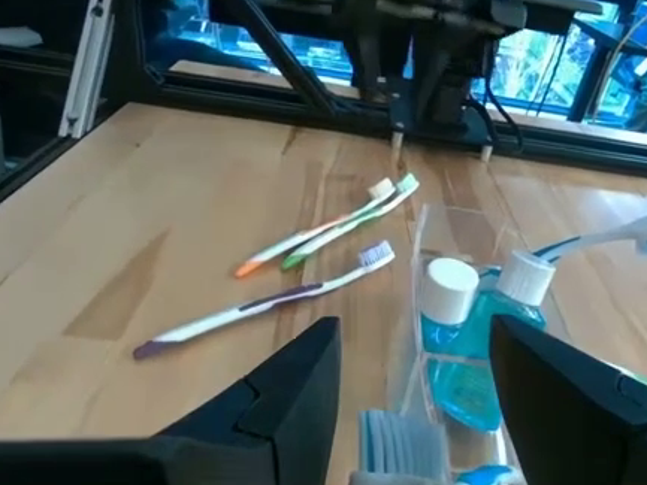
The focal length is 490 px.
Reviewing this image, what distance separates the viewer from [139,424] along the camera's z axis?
244 millimetres

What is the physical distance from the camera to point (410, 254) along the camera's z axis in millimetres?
387

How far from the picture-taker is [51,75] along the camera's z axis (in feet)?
1.84

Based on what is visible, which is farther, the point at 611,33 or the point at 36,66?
the point at 611,33

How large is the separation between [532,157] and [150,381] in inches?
19.85

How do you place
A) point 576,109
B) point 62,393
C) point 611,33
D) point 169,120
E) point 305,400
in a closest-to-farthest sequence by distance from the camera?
point 305,400
point 62,393
point 169,120
point 611,33
point 576,109

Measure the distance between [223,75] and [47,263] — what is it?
1.278 ft

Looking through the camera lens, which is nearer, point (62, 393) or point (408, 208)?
point (62, 393)

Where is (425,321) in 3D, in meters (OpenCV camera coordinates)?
(0.045, 0.035, 0.209)

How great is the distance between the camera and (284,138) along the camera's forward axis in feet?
1.78

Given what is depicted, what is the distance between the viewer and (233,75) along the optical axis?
65.5 cm

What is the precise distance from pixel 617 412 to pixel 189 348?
0.26m

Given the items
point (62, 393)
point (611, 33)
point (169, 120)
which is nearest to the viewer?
point (62, 393)

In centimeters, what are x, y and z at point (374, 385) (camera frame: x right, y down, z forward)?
(3.0, 8.2, 27.4)

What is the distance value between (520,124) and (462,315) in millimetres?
492

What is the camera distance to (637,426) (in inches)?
2.13

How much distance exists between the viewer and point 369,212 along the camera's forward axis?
429 mm

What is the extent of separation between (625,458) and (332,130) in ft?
1.79

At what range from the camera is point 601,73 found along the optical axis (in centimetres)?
237.8

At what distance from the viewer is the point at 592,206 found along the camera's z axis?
1.618ft

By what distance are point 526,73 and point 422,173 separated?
282.3cm

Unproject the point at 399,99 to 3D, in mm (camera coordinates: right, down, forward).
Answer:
(102, -189, 628)

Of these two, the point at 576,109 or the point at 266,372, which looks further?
the point at 576,109
